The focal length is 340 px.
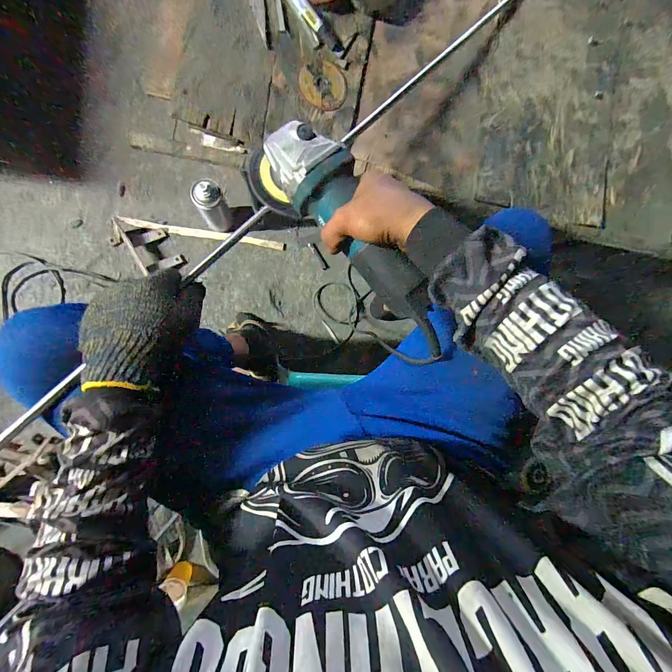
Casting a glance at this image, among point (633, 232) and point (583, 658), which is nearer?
point (583, 658)

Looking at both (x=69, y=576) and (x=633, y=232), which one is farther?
(x=633, y=232)

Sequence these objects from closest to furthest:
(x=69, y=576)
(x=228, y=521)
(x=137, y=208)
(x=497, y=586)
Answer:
(x=497, y=586) < (x=69, y=576) < (x=228, y=521) < (x=137, y=208)

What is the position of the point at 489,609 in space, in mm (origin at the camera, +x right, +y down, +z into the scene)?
(78, 138, 169)

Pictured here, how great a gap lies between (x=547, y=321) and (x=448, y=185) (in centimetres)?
36.8

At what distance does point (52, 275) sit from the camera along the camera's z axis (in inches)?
31.33

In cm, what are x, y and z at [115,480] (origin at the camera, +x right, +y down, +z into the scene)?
(-19.2, 12.6, 29.3)

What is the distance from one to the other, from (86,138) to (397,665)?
43.37 inches

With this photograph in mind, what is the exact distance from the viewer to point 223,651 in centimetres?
20.6

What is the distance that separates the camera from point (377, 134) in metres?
0.516

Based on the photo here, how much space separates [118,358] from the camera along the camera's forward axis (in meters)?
0.307

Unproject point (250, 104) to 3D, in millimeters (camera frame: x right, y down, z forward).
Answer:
(-116, -316, 458)

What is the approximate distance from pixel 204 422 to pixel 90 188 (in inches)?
30.94

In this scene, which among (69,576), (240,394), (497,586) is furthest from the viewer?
(240,394)

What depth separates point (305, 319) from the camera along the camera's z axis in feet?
2.918

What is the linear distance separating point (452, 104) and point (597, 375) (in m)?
0.506

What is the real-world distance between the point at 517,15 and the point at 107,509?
870 millimetres

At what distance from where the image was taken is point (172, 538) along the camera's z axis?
0.991ft

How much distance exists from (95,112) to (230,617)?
103.9cm

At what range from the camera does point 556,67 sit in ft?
1.846

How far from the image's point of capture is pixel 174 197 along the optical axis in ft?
2.747

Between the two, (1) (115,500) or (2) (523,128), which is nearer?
(1) (115,500)

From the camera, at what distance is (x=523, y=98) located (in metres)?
0.553
